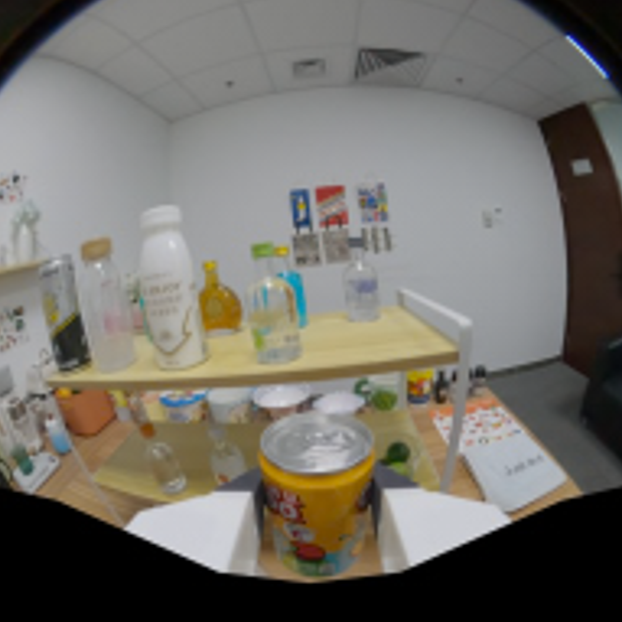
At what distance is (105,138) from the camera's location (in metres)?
1.075

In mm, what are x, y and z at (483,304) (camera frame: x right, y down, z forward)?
(1406, -72, 2020)

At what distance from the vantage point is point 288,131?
183.9 cm

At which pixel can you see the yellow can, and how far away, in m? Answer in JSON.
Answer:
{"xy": [317, 496], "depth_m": 0.087}

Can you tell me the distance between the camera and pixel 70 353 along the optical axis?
0.242 m

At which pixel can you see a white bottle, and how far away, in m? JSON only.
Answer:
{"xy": [170, 288], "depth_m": 0.220}

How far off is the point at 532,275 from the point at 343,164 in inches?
73.69

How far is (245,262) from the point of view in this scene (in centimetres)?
204.5

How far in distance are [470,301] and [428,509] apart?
2317 mm

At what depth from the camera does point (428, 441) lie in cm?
54.2

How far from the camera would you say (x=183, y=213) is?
1.987m

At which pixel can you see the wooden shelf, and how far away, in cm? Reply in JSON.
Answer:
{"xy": [353, 353], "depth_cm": 22.8}

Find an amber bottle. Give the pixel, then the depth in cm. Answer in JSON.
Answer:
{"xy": [219, 304], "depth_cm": 33.6}

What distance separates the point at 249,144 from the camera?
6.131 ft

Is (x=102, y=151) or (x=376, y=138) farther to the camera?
(x=376, y=138)

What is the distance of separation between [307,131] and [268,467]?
2.240 m

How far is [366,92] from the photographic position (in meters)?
1.733

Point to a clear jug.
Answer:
(275, 307)

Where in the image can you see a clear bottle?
[105,307]

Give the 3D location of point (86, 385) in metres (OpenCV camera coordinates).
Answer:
(-0.242, 0.076, 0.225)

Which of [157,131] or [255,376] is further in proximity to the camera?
[157,131]

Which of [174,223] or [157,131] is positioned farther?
[157,131]

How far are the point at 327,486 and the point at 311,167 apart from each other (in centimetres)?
212.0
